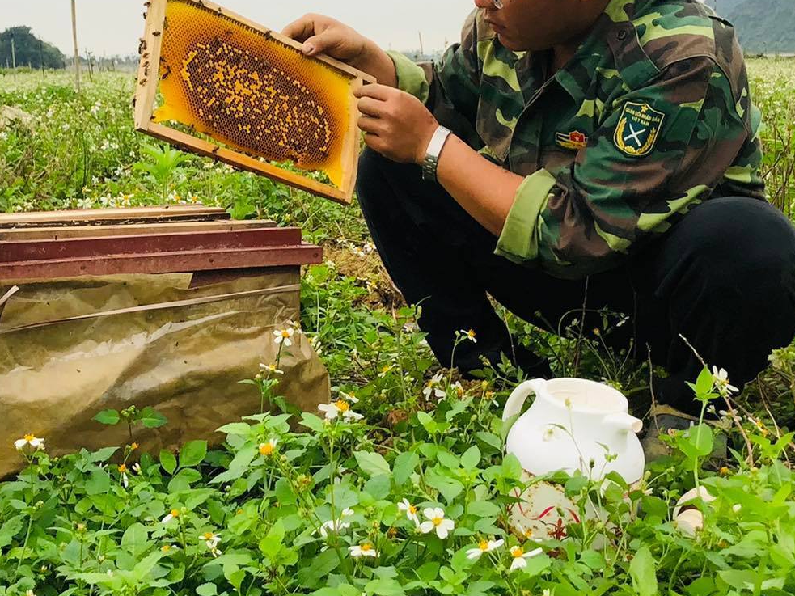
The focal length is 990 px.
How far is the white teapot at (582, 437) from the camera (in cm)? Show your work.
Edge pixels: (503, 425), (641, 425)
Actual span ~ 32.3 cm
Span in pixels = 641 - 503 = 138 px
Depth = focal length * actual span / span in pixels = 990 * 32.3 / 138 = 231.7 cm
